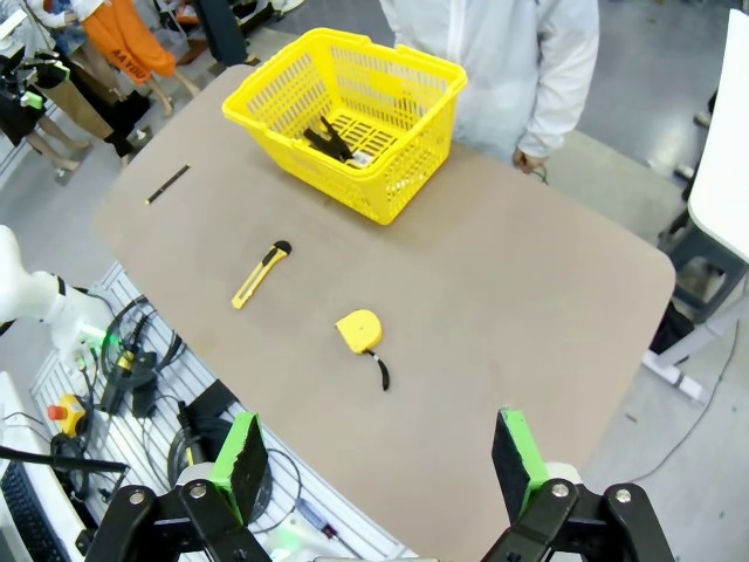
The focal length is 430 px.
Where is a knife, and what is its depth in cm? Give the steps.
Location: (260, 273)
Opposite edges: (231, 305), (287, 242)
Apparent size = √((287 - 231)² + (305 - 242)²) = 84 px
Real size ≈ 14.6 cm
Depth = focal length · real size / apparent size = 430 · 14.6 / 84 = 74.7 cm
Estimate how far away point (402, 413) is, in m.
0.585
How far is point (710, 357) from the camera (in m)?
1.329
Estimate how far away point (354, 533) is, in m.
0.651
